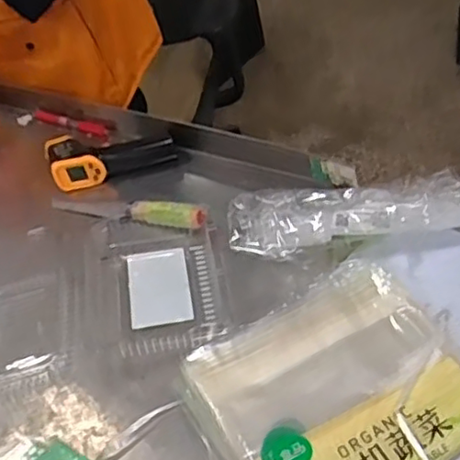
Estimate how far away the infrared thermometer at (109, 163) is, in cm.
78.0
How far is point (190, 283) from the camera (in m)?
0.632
